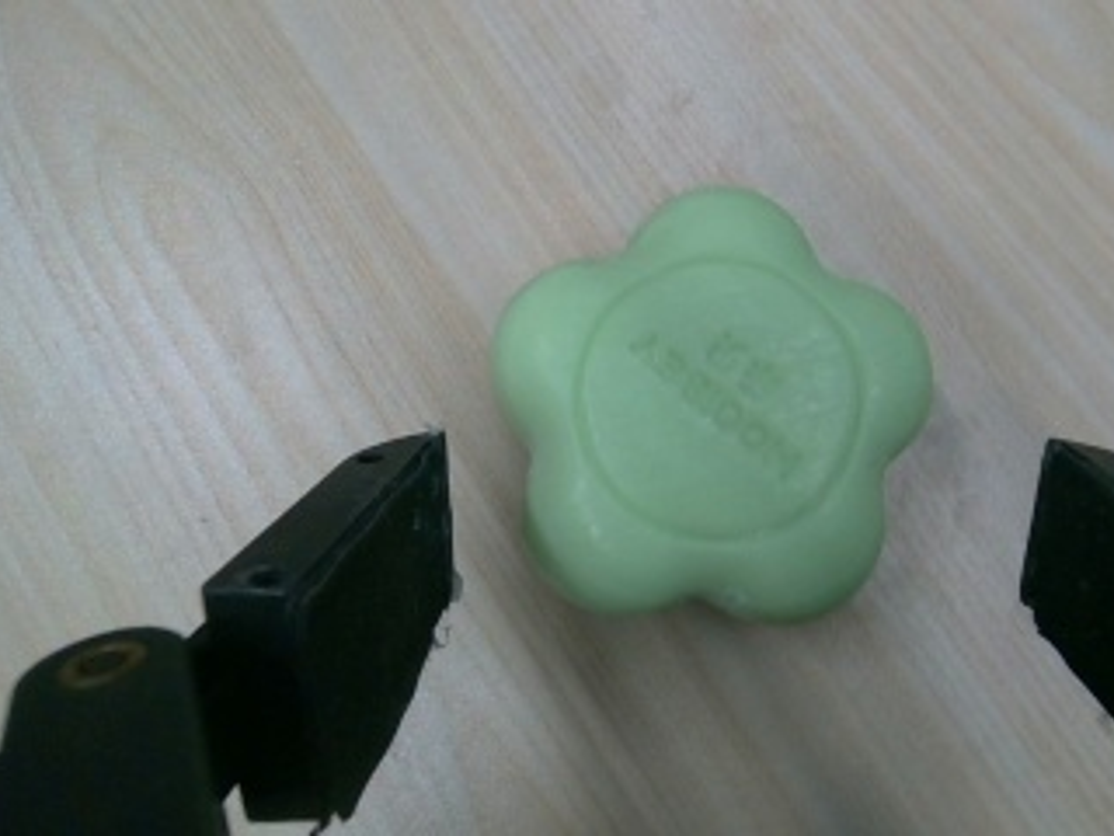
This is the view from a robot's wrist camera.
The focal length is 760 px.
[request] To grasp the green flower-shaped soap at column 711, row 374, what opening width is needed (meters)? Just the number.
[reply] 0.061
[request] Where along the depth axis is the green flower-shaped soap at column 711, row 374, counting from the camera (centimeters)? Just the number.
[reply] 10.4
